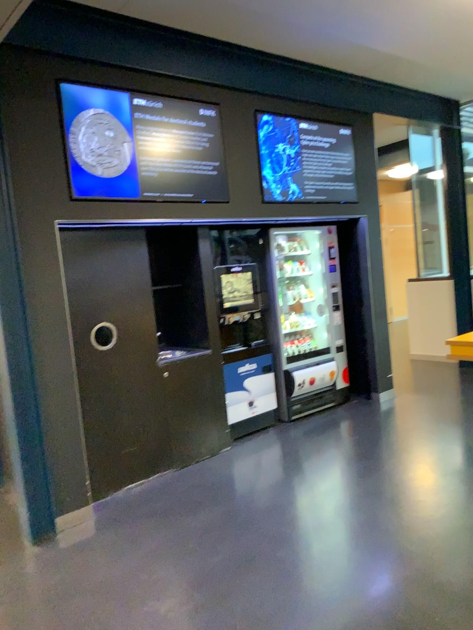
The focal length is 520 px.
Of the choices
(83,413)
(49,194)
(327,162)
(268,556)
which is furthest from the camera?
(327,162)

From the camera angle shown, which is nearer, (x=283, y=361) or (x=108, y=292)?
(x=108, y=292)

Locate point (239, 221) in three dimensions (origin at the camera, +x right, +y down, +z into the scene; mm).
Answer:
(28, -686, 4141)

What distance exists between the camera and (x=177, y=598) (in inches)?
94.6

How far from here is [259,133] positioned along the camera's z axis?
4.28 metres

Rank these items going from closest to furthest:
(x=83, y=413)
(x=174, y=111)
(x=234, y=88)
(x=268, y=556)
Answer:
1. (x=268, y=556)
2. (x=83, y=413)
3. (x=174, y=111)
4. (x=234, y=88)

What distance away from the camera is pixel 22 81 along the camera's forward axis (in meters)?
3.04

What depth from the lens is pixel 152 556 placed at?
2770 millimetres

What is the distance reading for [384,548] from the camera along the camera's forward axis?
2619mm

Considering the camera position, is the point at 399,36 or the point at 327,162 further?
the point at 327,162

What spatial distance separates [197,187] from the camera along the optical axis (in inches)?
153

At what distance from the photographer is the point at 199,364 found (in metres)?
4.14

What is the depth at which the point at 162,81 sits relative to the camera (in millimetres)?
3682

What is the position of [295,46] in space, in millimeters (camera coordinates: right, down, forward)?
(479, -2081, 4164)

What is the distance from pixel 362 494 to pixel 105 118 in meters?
2.90

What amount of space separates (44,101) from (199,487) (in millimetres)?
2683

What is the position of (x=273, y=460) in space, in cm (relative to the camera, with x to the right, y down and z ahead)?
(29, 117, 401)

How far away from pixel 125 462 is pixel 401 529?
1902 mm

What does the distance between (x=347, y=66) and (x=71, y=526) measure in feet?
13.6

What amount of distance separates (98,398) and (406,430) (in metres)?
2.51

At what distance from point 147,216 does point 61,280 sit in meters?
0.76

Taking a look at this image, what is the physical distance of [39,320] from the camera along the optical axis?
3098 millimetres

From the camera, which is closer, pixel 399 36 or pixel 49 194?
pixel 49 194
